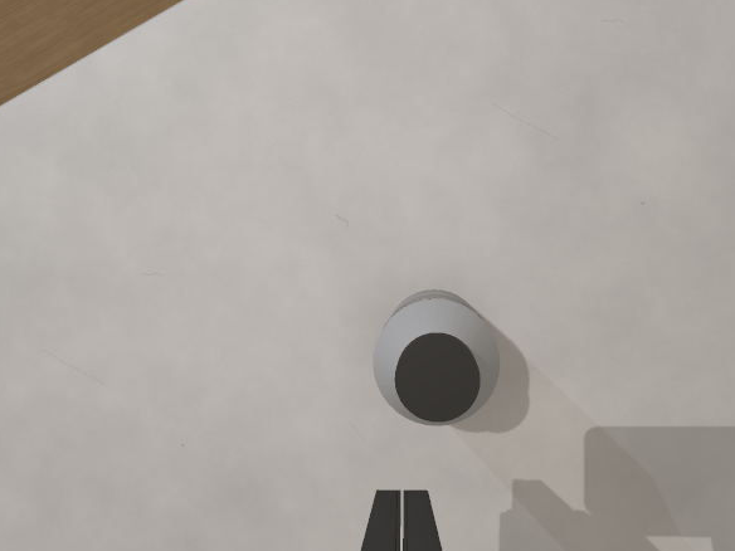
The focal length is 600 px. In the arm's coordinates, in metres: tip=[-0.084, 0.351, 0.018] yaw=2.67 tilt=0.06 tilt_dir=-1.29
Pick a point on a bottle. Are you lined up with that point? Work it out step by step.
Bottle: pixel (436, 359)
Where the gripper would land: (412, 416)
Gap right in the picture ≈ 0.009 m
Gap up in the picture ≈ 0.028 m
Picture right, in the arm's axes = (cos(yaw), sin(yaw)) = (cos(2.67), sin(2.67)) = (-0.891, 0.454)
Picture up, in the arm's axes = (-sin(yaw), cos(yaw)) = (-0.454, -0.891)
Move = gap right × picture right + gap up × picture up = 0.009 × (-0.891, 0.454) + 0.028 × (-0.454, -0.891) = (-0.021, -0.021) m
Goal = tip + move = (-0.084, 0.351) + (-0.021, -0.021) = (-0.105, 0.330) m
Distance to move = √((-0.021)² + (-0.021)²) = 0.030 m
Lined up (within 0.02 m)? 0.030 ≥ 0.02, so no
